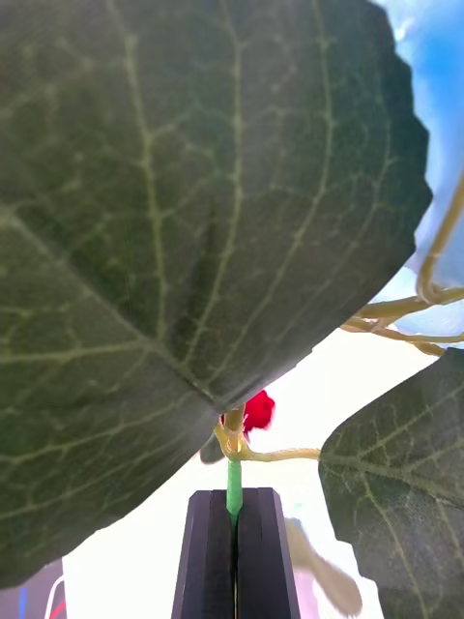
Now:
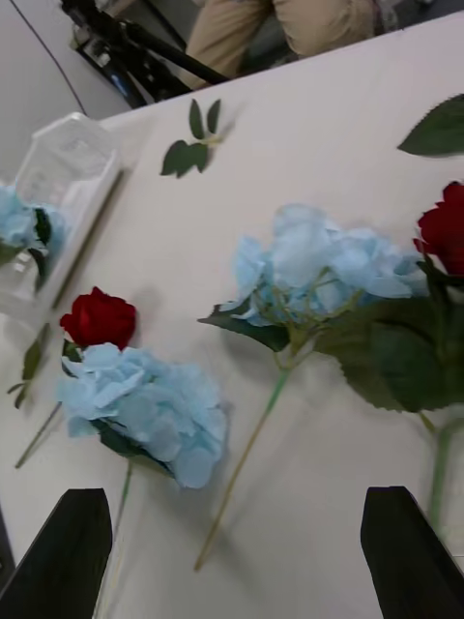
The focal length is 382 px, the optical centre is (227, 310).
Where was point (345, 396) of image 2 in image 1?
out of view
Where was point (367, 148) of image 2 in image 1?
out of view
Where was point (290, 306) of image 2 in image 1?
out of view
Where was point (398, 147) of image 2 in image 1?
out of view
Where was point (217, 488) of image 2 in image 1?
out of view
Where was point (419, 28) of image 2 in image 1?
out of view
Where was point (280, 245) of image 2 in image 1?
out of view
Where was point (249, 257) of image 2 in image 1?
out of view
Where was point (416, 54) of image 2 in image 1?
out of view
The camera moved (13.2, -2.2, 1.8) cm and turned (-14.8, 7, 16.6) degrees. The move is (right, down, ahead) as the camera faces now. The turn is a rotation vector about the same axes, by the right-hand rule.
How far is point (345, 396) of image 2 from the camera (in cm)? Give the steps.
In image 1: out of view, so can't triangulate
Depth ≈ 27.2 cm
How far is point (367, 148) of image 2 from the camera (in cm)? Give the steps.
In image 1: out of view, so can't triangulate
Depth ≈ 34.4 cm
